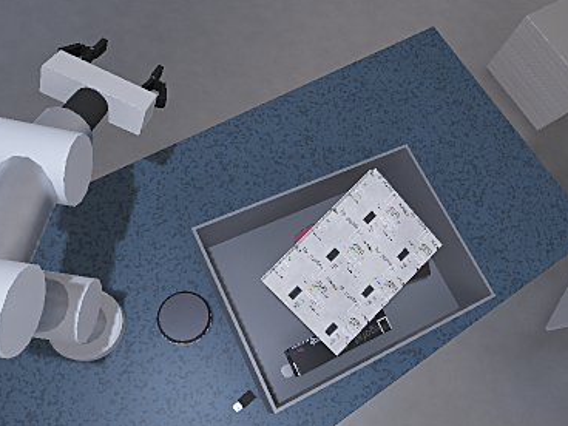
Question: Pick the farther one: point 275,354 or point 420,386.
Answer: Point 420,386.

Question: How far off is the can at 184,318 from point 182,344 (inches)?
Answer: 1.7 inches.

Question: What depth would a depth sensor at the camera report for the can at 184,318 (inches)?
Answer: 30.9 inches.

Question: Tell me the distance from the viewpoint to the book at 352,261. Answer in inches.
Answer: 28.6 inches.

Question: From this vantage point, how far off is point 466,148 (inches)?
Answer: 39.7 inches.

